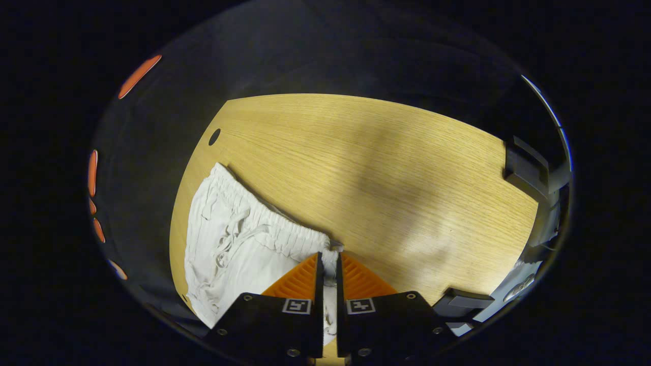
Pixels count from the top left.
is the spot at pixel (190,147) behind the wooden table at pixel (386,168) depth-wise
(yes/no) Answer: yes
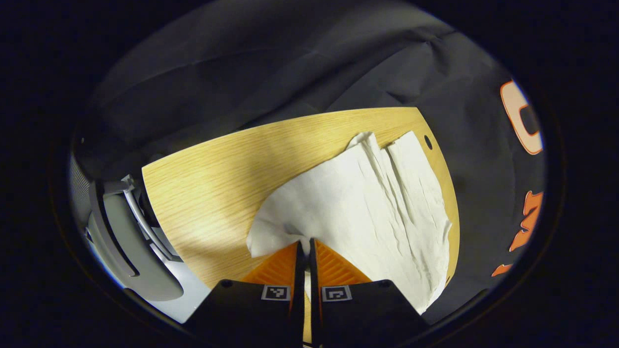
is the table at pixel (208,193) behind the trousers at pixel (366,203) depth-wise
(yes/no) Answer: no
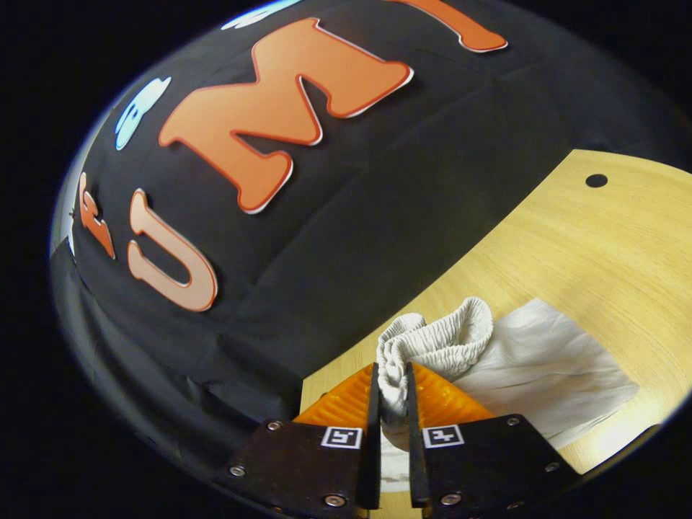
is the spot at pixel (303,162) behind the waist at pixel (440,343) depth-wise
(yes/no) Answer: yes
